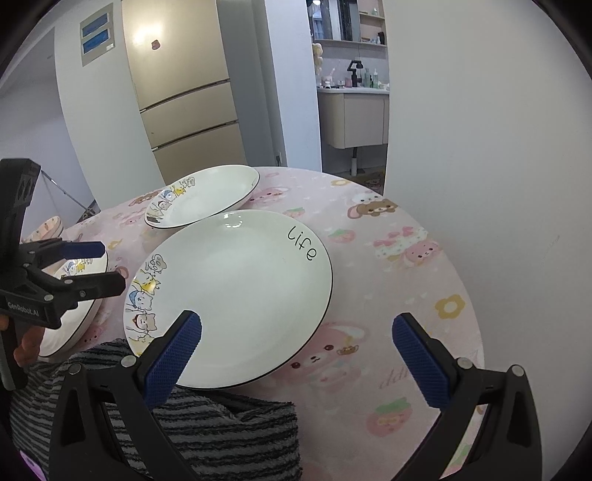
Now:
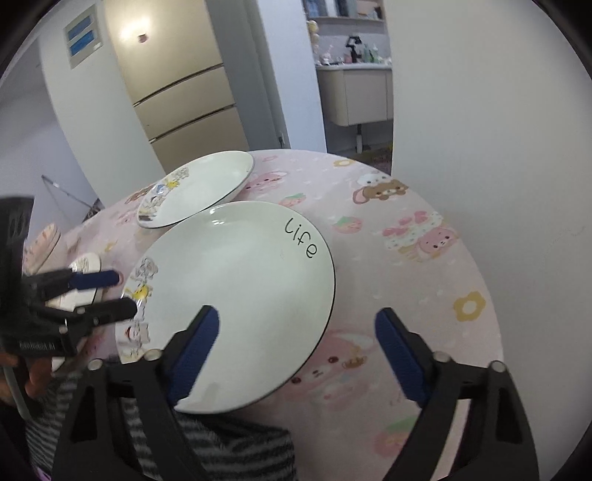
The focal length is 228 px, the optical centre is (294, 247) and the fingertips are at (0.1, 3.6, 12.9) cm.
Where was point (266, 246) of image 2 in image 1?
[270, 250]
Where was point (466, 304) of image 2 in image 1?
[447, 304]
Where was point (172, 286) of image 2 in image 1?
[180, 282]
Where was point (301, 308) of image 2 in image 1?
[300, 303]
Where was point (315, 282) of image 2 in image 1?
[313, 281]
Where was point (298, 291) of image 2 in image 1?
[298, 289]
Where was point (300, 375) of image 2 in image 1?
[299, 360]
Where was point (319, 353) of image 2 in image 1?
[316, 342]
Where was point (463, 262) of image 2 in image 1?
[444, 270]
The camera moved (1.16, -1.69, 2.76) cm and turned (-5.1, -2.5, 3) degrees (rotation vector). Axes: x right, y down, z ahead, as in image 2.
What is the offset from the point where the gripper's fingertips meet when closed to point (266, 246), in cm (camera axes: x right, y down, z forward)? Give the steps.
In image 1: (270, 250)
Lens distortion: small
With the camera's turn undone = (270, 250) rotated by (5.1, 2.5, -3) degrees = (280, 231)
Disparity in y = 231 - 246 = -15 px
Pixels from centre = 231 - 247 = -16 px
Depth = (focal length * move down - pixels from centre * move ahead) / disparity = (228 * (-1.69) - (-16) * 2.76) / (-15) = (-385.32 - (-44.16)) / (-15) = -341.16 / (-15) = 22.7 cm
Right of the camera = (x - centre x) * depth / focal length = (266 - 294) * 22.7 / 228 = -2.8 cm
Down from the camera = (y - centre y) * depth / focal length = (246 - 247) * 22.7 / 228 = -0.1 cm
Offset = (right, down, depth) - fingertips = (-2.8, -0.1, 22.7) - (0.1, 3.6, 12.9) = (-2.9, -3.7, 9.8) cm
Between the fingers? no
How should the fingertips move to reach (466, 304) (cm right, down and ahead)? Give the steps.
In image 1: (447, 304)
Lens distortion: too large to triangulate
Depth: about 15.2 cm
Right of the camera: about 14.9 cm
Down from the camera: about 4.9 cm
Offset = (right, down, depth) - fingertips = (14.9, 4.9, 15.2) - (0.1, 3.6, 12.9) = (14.8, 1.3, 2.3) cm
Between the fingers? no
